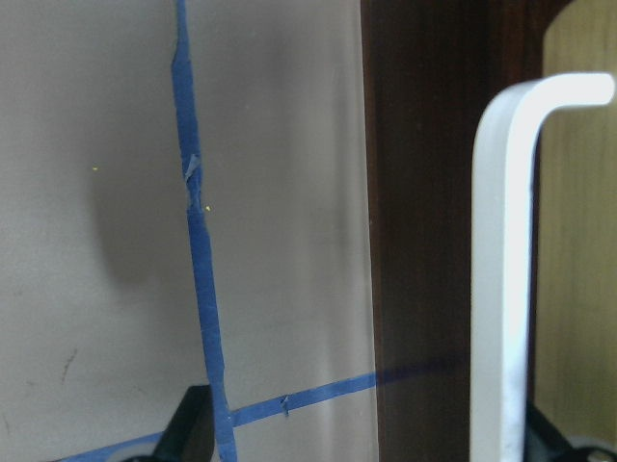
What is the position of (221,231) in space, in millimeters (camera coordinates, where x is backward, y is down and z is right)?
(-242, 1, -50)

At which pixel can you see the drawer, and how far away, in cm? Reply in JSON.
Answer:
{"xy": [425, 192], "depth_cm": 20.8}

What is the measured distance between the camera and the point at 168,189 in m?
0.229

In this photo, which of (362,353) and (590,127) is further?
(362,353)

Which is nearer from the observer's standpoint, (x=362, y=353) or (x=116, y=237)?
(x=116, y=237)

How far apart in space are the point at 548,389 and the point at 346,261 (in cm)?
14.6

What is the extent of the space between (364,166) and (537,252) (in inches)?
5.70

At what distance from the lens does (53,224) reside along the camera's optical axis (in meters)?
0.213

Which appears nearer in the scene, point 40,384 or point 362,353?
point 40,384

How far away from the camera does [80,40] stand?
20.7 centimetres

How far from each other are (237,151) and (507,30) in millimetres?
141

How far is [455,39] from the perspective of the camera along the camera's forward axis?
0.577ft

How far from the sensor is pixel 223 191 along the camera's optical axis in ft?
0.786

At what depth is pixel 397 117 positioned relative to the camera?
0.225m

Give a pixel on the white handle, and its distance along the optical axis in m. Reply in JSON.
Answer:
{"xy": [501, 269], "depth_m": 0.130}

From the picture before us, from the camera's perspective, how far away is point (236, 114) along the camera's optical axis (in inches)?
9.34

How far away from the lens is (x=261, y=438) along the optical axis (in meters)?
0.266

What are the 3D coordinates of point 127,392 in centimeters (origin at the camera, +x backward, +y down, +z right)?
(-23.5, 8.6, -9.7)

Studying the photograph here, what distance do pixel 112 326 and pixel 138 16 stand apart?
0.154 meters
